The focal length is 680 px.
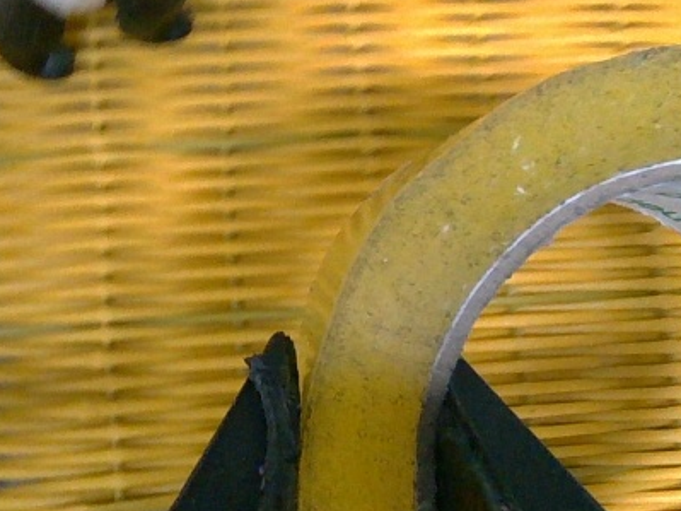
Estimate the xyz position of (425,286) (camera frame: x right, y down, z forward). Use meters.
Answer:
(0.010, 0.004, 0.084)

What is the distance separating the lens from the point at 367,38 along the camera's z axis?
0.18 m

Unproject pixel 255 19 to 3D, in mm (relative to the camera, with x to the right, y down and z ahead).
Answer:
(-22, -62, 175)

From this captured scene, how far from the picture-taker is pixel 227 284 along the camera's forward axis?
0.560ft

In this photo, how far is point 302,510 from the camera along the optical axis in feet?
0.27

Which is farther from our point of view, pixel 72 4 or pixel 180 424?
pixel 180 424

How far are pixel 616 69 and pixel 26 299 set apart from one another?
139 mm

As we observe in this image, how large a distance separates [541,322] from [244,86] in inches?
3.81

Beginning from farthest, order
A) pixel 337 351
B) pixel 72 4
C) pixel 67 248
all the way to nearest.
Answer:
pixel 67 248 → pixel 72 4 → pixel 337 351

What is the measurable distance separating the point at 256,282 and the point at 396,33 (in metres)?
0.07

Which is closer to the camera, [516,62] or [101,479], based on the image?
[101,479]

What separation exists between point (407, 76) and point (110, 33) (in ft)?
0.26

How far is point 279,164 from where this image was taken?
0.17 m

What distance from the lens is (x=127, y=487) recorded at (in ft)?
0.53

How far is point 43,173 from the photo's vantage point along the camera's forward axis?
0.17m

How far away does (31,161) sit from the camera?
6.49 inches

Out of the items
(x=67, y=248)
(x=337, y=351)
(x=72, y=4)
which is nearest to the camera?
(x=337, y=351)

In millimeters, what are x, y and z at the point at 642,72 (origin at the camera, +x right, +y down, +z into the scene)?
(37, -23, 86)

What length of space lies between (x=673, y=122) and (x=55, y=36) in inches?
5.12

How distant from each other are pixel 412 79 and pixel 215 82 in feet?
0.17

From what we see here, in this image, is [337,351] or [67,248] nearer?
[337,351]

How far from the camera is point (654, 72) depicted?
8.6 centimetres

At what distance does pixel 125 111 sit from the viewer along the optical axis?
169 millimetres
